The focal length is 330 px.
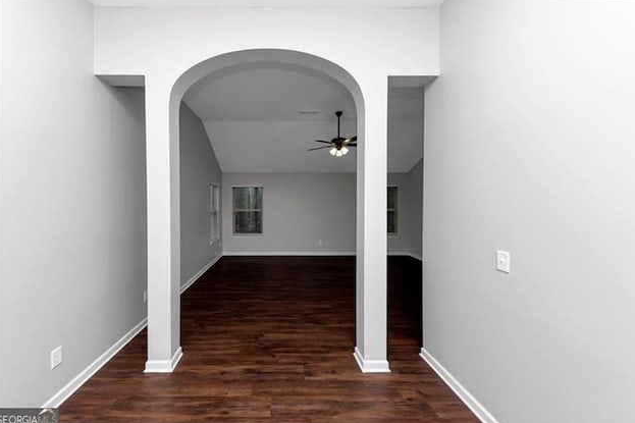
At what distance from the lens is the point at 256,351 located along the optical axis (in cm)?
299

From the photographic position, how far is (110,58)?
266 centimetres

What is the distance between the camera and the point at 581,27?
4.44 feet

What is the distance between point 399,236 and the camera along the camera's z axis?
8818mm

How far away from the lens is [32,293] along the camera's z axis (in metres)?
1.99

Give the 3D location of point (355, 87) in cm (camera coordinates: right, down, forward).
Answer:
(32, -105, 275)

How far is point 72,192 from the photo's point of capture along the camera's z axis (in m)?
2.38

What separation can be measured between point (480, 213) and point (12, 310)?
2.81 metres

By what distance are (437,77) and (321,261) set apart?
571 cm

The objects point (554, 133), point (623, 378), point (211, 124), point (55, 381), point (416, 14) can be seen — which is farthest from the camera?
point (211, 124)

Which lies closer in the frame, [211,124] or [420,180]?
[211,124]

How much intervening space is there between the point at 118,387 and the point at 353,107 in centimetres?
478

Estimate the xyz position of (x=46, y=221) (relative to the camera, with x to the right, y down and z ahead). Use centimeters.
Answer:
(-173, 7, 211)

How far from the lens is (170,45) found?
2.65 meters

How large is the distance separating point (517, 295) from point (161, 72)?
9.69 ft

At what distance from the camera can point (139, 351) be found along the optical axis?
9.87 feet

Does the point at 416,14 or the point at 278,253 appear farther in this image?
the point at 278,253

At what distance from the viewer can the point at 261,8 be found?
264 centimetres

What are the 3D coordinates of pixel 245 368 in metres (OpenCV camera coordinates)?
(-0.59, 1.28, 2.67)

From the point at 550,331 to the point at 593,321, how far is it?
9.9 inches

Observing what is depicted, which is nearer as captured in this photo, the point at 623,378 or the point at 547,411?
the point at 623,378

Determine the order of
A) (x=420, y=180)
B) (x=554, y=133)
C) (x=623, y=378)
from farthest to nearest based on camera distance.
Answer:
(x=420, y=180), (x=554, y=133), (x=623, y=378)

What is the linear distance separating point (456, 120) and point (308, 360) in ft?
7.45
